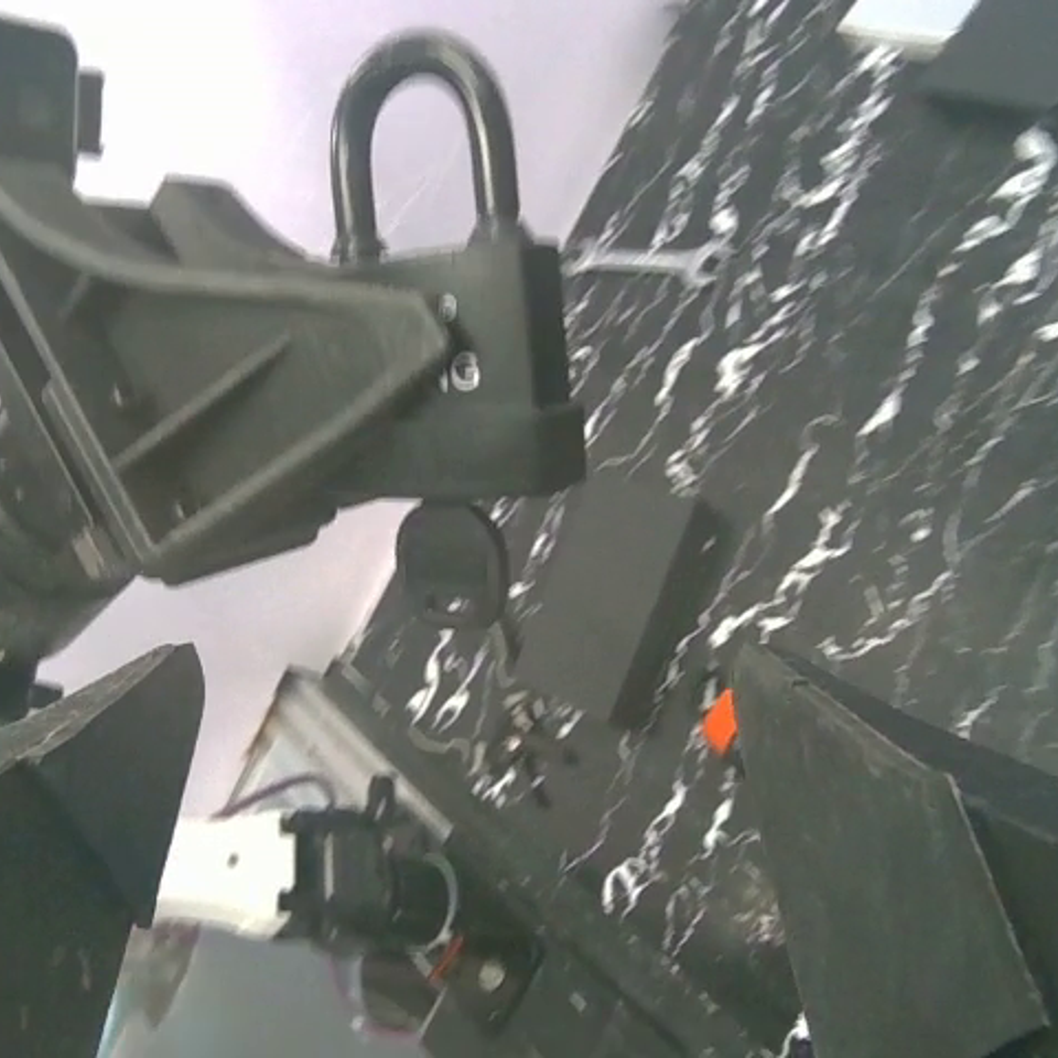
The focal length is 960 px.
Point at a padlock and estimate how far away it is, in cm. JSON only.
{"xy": [488, 439], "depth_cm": 18.1}
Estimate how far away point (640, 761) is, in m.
0.609
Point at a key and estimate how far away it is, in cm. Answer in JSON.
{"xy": [695, 263], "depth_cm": 73.9}
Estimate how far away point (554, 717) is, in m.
0.674
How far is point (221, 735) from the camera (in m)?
0.918
